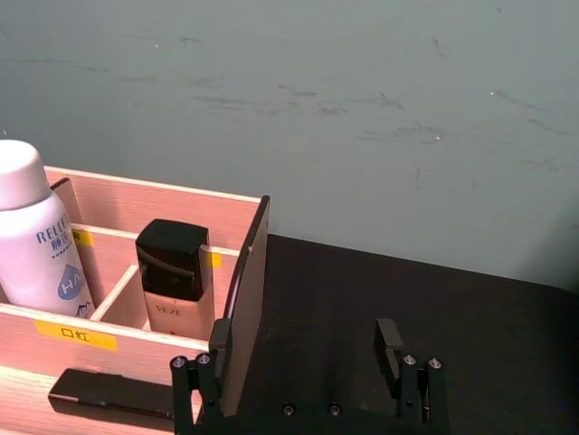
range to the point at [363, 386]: 12 inches
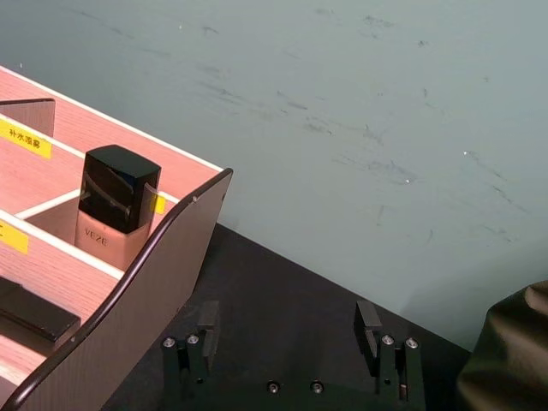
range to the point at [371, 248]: 16 inches
